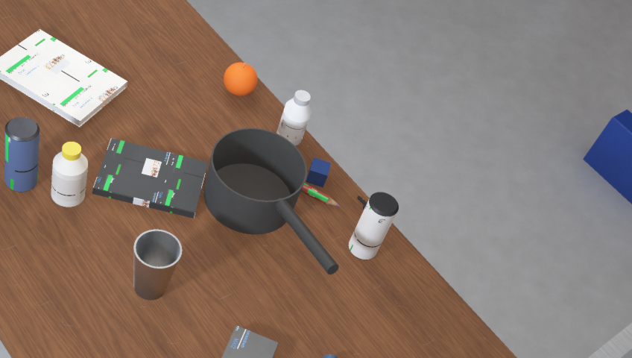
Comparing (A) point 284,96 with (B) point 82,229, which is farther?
(A) point 284,96

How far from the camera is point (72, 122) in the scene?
165.4 cm

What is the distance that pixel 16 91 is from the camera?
167.0 cm

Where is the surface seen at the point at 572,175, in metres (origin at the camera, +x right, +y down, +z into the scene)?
(0.918, -0.012, 3.247)

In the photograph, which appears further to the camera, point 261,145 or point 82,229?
point 261,145

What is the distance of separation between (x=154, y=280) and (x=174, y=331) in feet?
0.298

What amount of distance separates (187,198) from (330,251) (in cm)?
26.9

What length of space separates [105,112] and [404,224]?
1400mm

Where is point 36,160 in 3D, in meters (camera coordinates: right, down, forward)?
(-0.459, -0.030, 1.492)

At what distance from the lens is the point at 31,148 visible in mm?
1454

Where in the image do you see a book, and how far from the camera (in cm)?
(59, 77), 169.6 cm

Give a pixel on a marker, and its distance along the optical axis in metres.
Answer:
(318, 195), 1.671 metres

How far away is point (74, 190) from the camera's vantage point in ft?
4.934

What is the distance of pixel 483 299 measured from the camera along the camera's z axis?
2770 millimetres

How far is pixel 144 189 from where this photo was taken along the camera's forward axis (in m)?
1.576

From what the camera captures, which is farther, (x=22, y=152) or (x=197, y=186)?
(x=197, y=186)

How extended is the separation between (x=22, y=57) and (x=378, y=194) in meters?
0.723

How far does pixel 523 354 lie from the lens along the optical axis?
8.766 feet

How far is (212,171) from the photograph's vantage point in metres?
1.548
